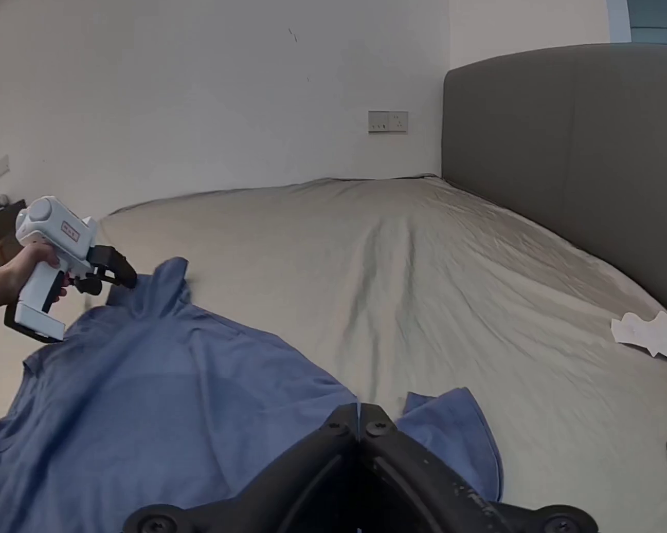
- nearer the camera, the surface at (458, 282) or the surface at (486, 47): The surface at (458, 282).
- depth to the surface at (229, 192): 118 cm.
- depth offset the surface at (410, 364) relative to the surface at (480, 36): -48 cm.
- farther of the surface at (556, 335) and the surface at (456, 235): The surface at (456, 235).
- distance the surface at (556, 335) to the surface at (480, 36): 111 cm.
